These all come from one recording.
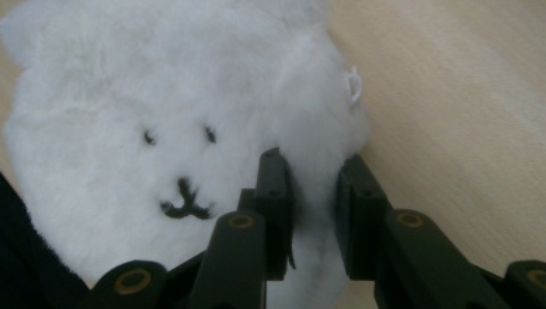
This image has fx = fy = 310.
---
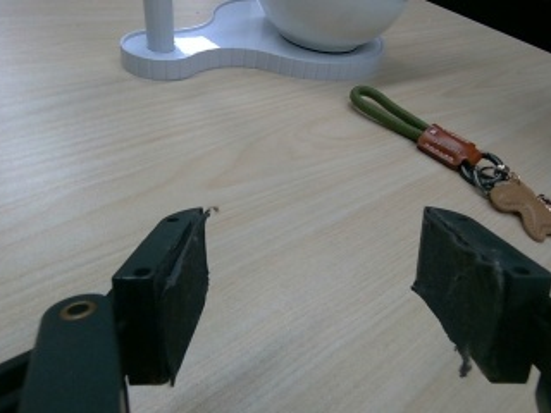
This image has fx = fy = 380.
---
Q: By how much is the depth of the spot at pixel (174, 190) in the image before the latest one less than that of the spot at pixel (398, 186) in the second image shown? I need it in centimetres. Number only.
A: 10.0
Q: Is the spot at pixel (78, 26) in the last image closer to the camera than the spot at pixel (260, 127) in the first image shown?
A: No.
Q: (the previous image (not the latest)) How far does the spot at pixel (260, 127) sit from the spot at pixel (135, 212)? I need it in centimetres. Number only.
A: 7.0
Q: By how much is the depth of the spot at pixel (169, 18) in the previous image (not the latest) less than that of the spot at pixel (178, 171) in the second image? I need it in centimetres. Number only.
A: 9.7
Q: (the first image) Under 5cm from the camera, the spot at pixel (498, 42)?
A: No.
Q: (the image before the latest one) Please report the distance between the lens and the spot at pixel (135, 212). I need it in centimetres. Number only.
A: 13.1
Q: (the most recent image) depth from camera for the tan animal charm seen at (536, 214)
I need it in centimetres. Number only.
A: 21.3
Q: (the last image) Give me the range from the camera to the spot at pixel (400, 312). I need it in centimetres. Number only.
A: 16.0
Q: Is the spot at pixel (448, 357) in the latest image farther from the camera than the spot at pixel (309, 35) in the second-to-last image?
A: Yes.
